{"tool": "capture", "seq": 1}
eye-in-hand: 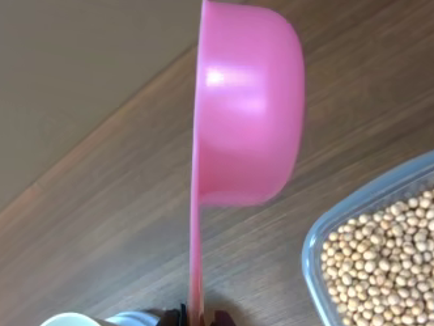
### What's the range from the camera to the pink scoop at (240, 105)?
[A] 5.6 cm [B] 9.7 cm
B

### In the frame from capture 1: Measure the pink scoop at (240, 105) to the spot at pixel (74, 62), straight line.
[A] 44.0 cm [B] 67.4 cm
A

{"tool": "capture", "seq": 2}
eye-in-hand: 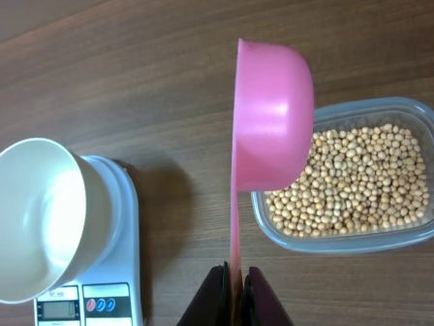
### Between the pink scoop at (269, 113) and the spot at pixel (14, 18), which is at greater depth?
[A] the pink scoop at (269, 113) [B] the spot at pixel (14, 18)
B

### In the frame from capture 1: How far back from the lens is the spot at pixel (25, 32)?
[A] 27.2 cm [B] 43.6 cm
B

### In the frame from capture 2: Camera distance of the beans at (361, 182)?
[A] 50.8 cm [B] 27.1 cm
B

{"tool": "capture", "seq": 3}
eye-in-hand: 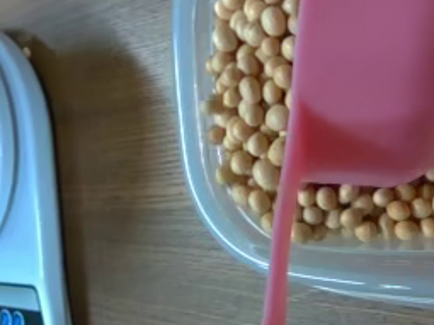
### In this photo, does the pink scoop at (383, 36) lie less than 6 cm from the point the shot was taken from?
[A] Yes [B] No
B

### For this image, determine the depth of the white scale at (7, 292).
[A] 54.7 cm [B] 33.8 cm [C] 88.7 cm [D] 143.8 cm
B

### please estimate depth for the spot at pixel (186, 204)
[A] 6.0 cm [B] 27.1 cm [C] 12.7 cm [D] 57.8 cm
B

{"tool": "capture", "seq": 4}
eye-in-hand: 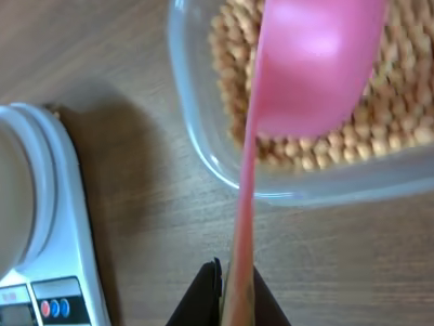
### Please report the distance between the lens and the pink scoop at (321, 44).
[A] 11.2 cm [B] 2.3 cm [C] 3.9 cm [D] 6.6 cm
A

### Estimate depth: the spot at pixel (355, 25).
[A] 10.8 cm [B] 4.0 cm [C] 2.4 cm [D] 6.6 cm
A

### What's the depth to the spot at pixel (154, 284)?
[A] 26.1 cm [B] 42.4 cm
A

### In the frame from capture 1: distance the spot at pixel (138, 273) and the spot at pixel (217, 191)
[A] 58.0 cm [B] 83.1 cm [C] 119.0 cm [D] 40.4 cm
D

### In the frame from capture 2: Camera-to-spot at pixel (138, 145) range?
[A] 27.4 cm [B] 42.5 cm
B

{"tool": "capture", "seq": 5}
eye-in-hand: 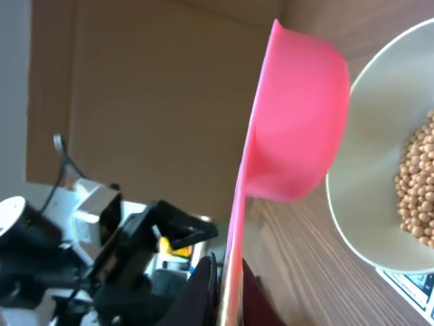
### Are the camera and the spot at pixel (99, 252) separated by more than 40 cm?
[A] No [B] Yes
A

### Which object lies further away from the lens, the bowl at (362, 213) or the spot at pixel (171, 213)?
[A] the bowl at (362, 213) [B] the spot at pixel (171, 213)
B

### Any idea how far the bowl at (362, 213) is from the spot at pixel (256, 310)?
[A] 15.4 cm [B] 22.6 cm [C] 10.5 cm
B

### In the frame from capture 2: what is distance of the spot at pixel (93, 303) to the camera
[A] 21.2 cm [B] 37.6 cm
B

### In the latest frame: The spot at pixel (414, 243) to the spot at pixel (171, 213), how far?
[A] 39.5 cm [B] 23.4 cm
B

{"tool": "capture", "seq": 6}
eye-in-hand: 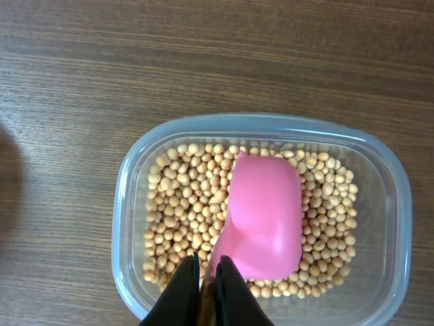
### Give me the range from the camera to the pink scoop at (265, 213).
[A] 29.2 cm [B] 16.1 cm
B

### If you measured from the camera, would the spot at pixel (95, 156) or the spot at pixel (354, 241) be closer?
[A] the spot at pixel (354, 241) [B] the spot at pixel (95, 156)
A

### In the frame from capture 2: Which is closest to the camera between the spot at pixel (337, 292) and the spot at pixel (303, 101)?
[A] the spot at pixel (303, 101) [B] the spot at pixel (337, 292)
A

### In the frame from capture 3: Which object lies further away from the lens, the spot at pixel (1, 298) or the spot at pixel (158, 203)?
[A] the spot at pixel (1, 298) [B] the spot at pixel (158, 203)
A

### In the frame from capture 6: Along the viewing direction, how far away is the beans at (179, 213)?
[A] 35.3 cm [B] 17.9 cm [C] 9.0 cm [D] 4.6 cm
B

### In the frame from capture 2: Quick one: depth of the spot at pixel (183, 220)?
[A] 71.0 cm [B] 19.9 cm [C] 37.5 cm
C

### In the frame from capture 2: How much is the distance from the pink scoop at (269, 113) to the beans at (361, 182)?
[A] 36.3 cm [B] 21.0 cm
B

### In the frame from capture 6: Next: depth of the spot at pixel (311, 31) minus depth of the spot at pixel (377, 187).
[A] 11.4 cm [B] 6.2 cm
B

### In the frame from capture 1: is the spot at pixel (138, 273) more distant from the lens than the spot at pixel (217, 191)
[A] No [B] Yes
B

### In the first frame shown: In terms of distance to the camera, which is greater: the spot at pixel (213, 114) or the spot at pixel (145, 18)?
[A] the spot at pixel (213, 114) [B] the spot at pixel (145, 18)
B

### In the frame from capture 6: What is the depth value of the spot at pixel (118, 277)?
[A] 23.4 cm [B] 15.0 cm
B

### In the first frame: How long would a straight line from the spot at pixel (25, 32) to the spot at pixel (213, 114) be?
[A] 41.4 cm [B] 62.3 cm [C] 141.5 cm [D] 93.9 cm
A

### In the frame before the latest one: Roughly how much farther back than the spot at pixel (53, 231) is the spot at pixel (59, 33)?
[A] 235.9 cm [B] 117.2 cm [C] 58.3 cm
C

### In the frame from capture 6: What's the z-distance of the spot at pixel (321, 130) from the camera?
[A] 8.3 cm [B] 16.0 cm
B

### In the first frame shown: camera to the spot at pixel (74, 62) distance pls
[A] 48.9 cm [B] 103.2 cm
A

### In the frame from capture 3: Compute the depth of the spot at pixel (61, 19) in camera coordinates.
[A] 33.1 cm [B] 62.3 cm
A

